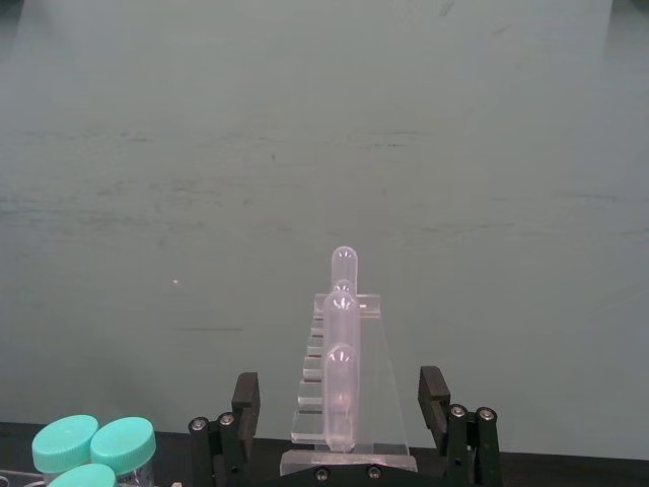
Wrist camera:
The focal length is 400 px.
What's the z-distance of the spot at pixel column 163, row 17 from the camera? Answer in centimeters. approximately 55.0 centimeters
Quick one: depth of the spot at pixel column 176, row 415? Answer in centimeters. approximately 74.2 centimeters
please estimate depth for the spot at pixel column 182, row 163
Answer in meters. approximately 0.606 meters
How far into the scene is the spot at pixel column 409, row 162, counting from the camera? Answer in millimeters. approximately 574 millimeters
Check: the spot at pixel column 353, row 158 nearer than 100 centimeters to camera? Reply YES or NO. YES
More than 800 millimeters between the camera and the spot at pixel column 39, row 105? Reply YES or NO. NO
